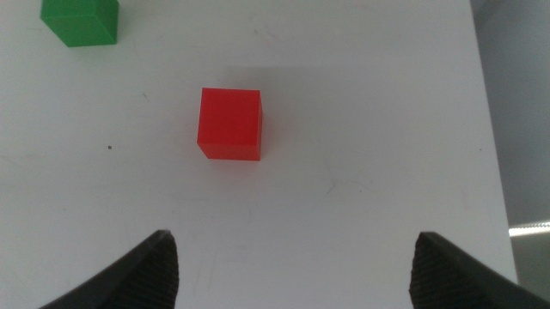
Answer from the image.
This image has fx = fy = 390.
the red cube at [229, 119] z-depth: 32.4 centimetres
tool tip to the green cube at [81, 20] along axis: 28.8 centimetres
lateral and vertical fingertip move to the green cube at [81, 20]: 19.1 centimetres left, then 6.6 centimetres up
sideways alignment to the red cube at [229, 119]: 4.4 centimetres left
